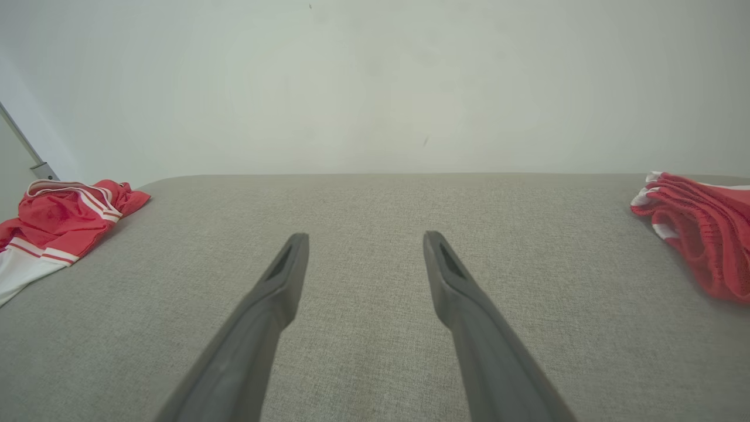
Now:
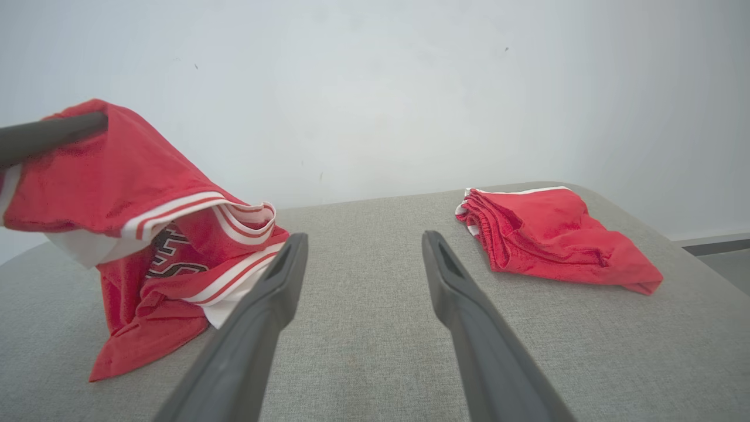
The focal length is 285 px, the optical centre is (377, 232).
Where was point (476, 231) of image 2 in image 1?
[668, 232]
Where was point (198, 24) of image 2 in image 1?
out of view
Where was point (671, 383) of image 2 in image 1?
out of view
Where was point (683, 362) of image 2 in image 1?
out of view
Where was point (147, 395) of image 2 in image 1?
hidden
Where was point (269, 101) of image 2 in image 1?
[386, 49]
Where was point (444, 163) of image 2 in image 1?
[588, 138]
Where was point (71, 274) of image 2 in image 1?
[180, 215]
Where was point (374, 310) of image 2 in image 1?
[529, 321]
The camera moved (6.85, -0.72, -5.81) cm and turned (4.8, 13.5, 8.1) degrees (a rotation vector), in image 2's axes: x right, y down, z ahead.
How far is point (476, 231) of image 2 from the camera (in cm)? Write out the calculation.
Same point in image 1: (668, 232)
Lens distortion: too large to triangulate
Depth ≈ 34.9 cm
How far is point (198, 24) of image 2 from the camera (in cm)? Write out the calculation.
Same point in image 1: out of view, so can't triangulate
Depth ≈ 49.3 cm
